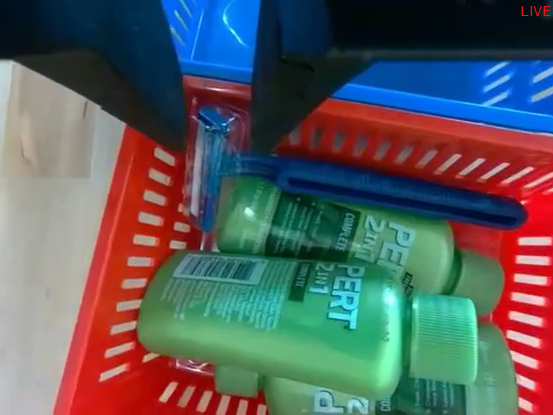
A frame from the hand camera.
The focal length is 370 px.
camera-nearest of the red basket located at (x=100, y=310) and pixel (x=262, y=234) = the red basket located at (x=100, y=310)
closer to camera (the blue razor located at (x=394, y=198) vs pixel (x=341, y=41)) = pixel (x=341, y=41)
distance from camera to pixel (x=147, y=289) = 12.2 centimeters
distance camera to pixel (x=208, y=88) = 10.7 centimeters
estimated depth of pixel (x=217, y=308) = 11.3 centimeters
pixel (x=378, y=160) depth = 12.5 centimeters
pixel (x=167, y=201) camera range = 12.7 centimeters
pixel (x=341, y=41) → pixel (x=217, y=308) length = 9.4 centimeters
